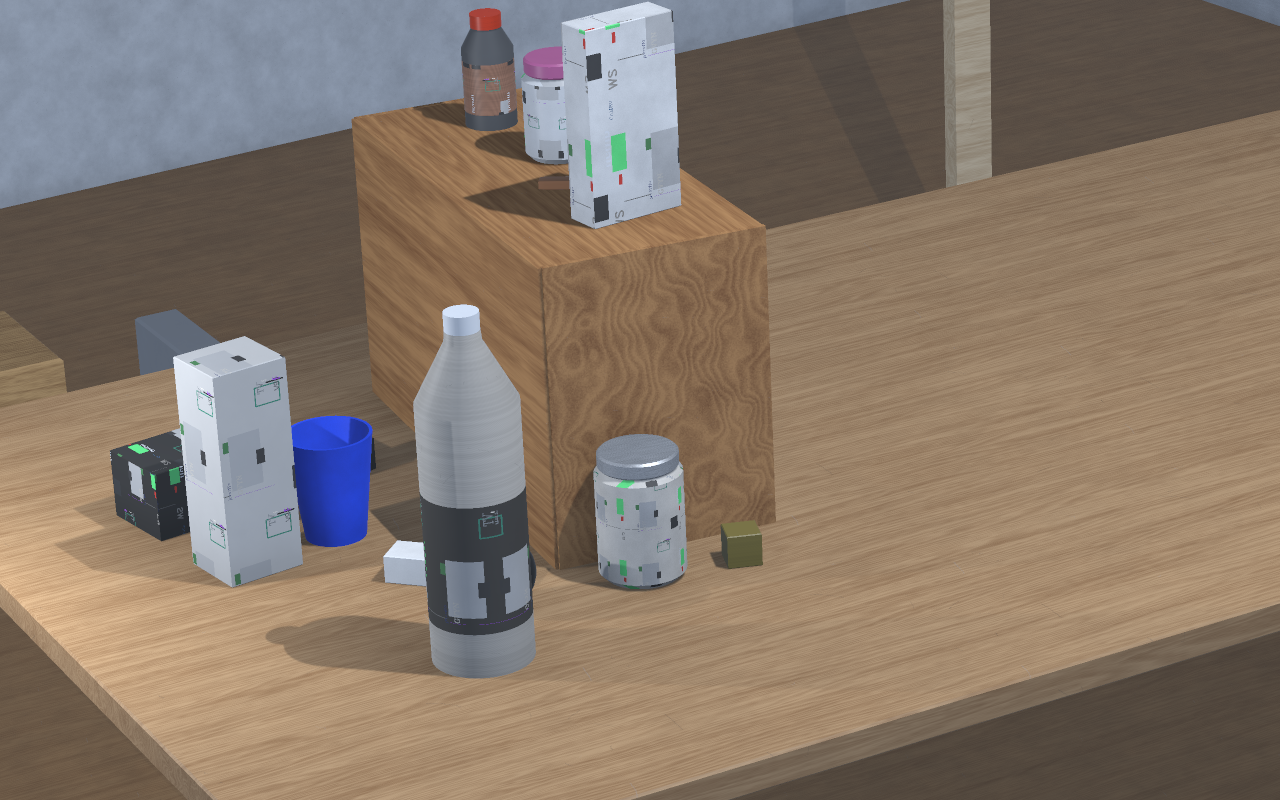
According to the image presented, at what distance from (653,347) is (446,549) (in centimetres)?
30.8

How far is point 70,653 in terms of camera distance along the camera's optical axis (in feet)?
10.704

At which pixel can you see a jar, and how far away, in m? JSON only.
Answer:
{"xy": [640, 511], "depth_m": 3.293}

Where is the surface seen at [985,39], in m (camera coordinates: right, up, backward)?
(0.537, 0.561, -5.933)

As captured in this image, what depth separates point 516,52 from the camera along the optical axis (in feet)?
24.434

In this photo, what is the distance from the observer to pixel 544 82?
3.490m

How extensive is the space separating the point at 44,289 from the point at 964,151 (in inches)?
64.76

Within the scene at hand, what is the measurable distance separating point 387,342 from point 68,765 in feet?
4.587

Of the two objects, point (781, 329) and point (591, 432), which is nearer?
point (591, 432)

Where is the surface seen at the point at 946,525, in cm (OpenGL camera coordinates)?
(27.5, -11.3, -342.3)

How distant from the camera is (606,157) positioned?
3.335 metres

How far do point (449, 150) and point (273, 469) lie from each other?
0.392 metres

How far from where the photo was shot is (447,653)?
3182 millimetres

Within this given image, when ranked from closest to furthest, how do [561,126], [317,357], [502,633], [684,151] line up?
[502,633] → [561,126] → [317,357] → [684,151]

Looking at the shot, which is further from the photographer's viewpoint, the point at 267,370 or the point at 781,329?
the point at 781,329

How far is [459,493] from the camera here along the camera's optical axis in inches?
122.71

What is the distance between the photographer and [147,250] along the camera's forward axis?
6.710 metres

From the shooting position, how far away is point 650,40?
10.910 ft
